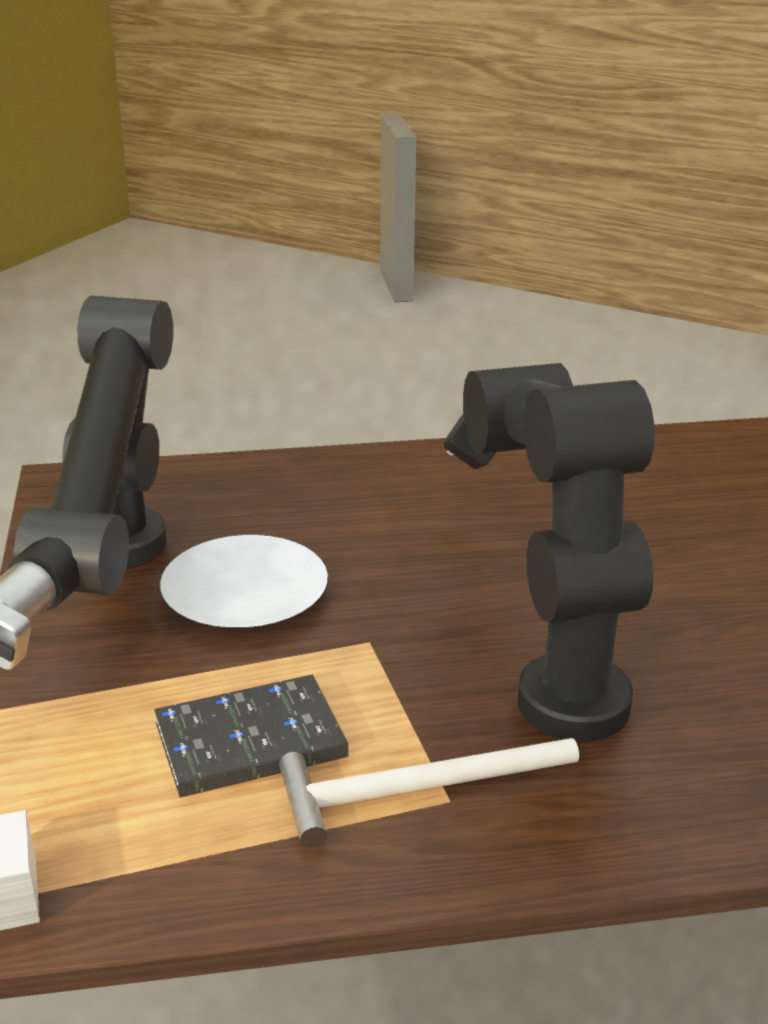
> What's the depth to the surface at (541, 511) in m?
1.76
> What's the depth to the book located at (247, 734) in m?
1.31
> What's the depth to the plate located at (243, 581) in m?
1.59
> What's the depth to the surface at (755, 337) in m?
4.13
